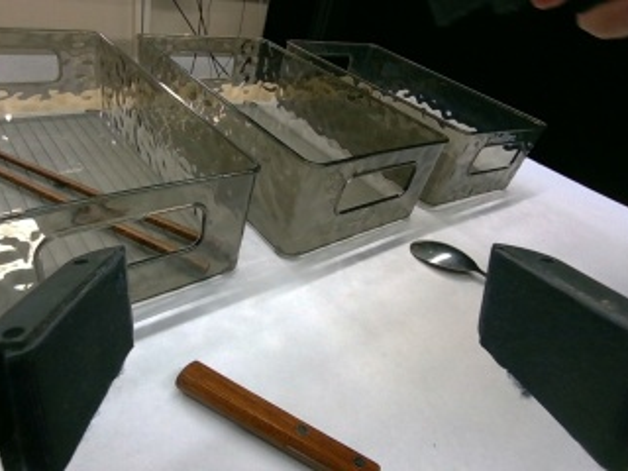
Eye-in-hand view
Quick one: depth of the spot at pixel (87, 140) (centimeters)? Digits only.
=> 35.7
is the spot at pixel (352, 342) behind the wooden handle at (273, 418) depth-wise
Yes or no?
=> Yes
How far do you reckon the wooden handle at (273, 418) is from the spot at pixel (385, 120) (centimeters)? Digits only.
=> 29.2
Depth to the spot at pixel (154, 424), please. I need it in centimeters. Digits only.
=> 18.2
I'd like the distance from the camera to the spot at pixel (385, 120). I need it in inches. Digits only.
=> 15.6
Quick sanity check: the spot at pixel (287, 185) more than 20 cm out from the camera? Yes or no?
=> Yes
